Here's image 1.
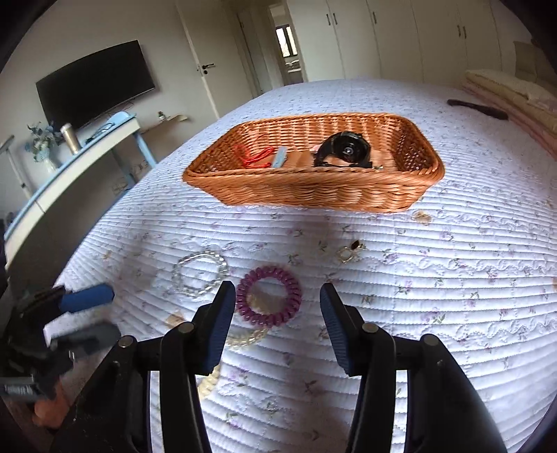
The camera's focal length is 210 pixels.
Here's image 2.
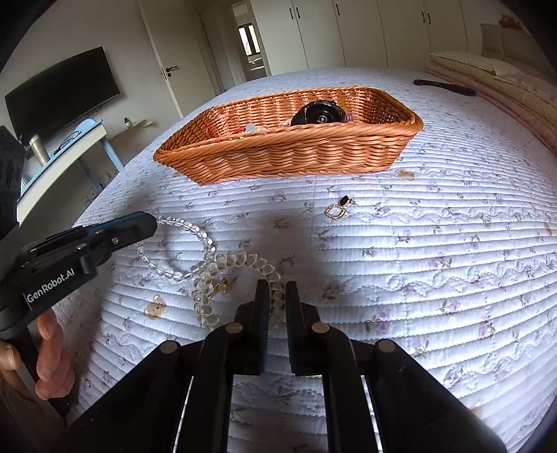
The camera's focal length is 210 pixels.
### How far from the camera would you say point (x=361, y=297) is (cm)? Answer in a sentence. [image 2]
The depth of point (x=361, y=297) is 12.1 centimeters.

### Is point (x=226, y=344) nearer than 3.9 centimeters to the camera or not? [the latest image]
no

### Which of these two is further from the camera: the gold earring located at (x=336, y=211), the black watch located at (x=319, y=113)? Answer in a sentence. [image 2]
Of the gold earring located at (x=336, y=211) and the black watch located at (x=319, y=113), the more distant from the viewpoint is the black watch.

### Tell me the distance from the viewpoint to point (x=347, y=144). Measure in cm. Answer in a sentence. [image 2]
The distance between the lens and point (x=347, y=144) is 17.1 centimeters.

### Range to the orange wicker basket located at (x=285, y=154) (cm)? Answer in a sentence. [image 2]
The orange wicker basket located at (x=285, y=154) is at a depth of 19.5 centimeters.

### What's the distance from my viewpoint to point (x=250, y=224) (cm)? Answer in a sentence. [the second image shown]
In camera coordinates, point (x=250, y=224) has a depth of 18.5 centimeters.

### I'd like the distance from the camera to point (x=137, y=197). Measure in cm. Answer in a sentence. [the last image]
Measured from the camera, point (x=137, y=197) is 29.1 centimeters away.

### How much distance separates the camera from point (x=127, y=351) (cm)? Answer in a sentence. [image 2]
The range from the camera to point (x=127, y=351) is 11.7 centimeters.

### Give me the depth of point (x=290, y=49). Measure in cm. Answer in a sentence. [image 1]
The depth of point (x=290, y=49) is 422.1 centimeters.

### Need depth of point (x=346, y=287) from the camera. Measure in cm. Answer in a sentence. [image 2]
The range from the camera to point (x=346, y=287) is 12.8 centimeters.

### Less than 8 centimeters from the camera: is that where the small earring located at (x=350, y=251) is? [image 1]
no

